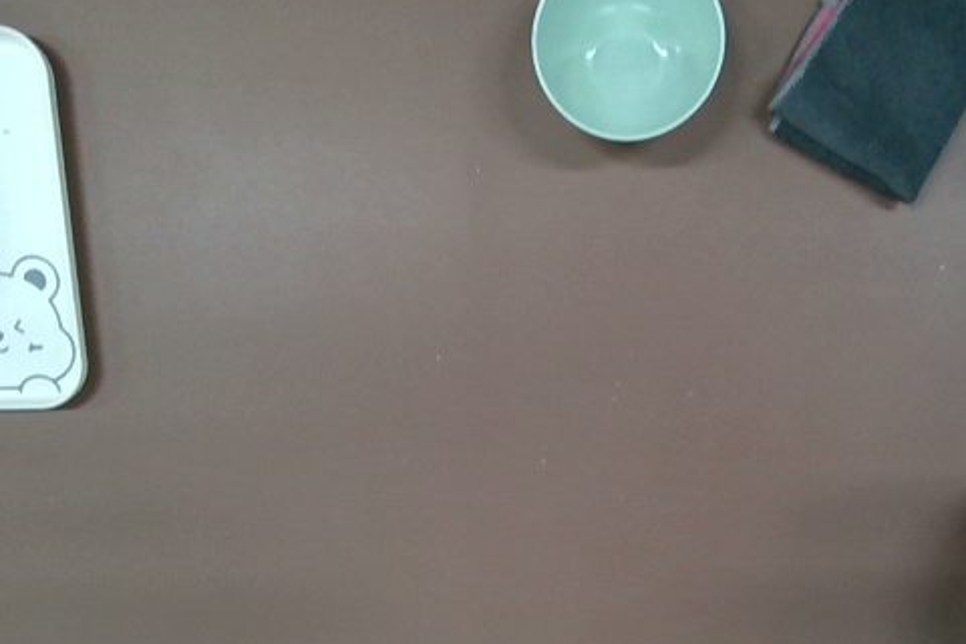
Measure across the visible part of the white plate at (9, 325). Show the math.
Actual size ≈ 26.9 cm
Opposite edges: (11, 31), (11, 409)
Apparent size = 409 - 31 = 378 px
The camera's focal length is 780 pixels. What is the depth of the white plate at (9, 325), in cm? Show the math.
Distance from the camera = focal length * actual size / apparent size = 780 * 26.9 / 378 = 55.5 cm
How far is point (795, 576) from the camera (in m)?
0.58
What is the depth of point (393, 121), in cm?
54.5
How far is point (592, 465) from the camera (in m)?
0.57
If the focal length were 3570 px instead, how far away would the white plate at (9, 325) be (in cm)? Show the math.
Distance from the camera = focal length * actual size / apparent size = 3570 * 26.9 / 378 = 254.1 cm
